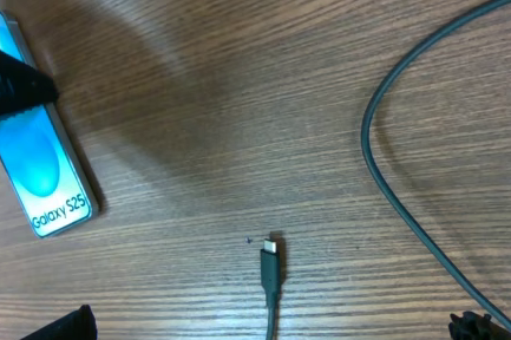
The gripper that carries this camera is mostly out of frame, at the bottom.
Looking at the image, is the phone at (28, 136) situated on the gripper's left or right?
left
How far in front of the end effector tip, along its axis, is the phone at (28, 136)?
around 17.6cm
